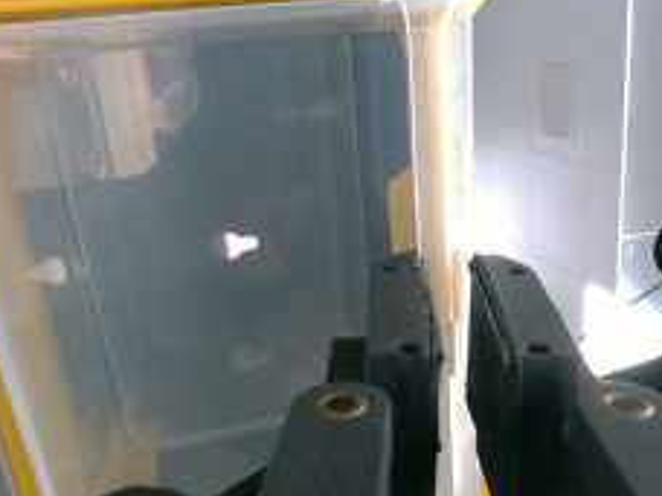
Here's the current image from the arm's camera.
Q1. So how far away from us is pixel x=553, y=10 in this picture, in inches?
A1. About 79.6 in.

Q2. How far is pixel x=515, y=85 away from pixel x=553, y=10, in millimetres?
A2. About 346 mm.

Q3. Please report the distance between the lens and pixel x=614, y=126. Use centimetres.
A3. About 190.9 cm.

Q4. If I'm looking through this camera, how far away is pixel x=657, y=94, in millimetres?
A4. About 1733 mm.

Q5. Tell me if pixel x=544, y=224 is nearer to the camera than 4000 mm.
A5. Yes.

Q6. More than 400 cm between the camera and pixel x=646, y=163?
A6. No.

